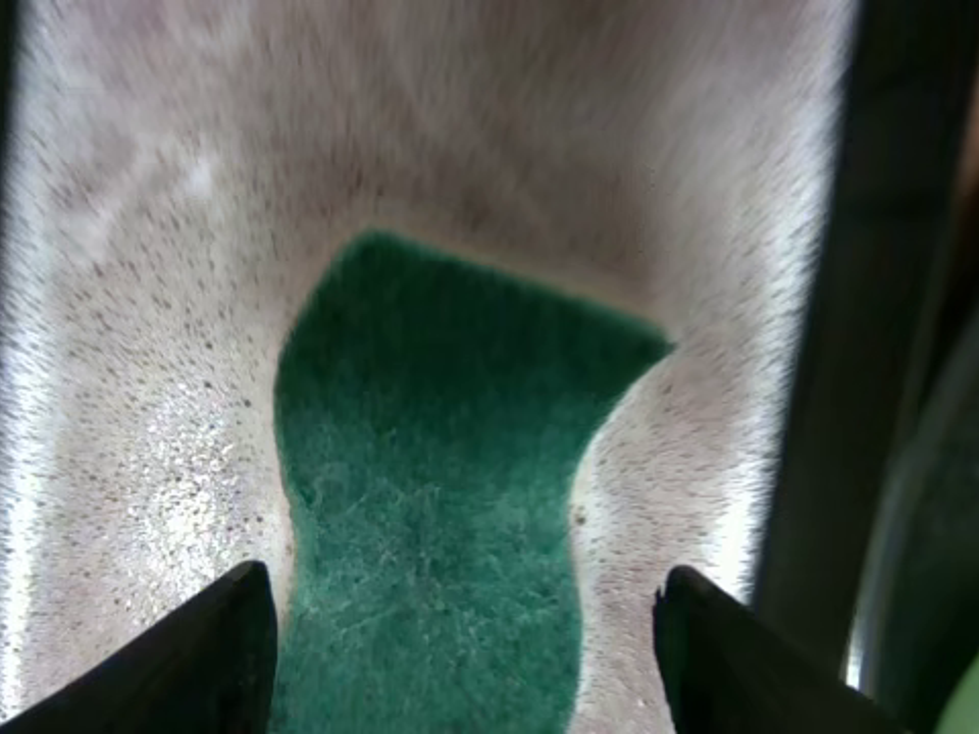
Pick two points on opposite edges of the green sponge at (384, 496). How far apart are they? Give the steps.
Real size ~ 6.1 cm
Endpoints: (281, 469), (568, 545)
Apparent size = sqrt((568 - 281)**2 + (545 - 469)**2) = 297 px
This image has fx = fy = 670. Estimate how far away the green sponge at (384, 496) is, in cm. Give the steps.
Depth = focal length * real size / apparent size = 670 * 6.1 / 297 = 13.8 cm
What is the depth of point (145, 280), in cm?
14.2
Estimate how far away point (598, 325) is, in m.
0.131
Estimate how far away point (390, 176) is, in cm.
14.3
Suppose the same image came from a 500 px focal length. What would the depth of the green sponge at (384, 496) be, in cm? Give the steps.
Depth = focal length * real size / apparent size = 500 * 6.1 / 297 = 10.3 cm
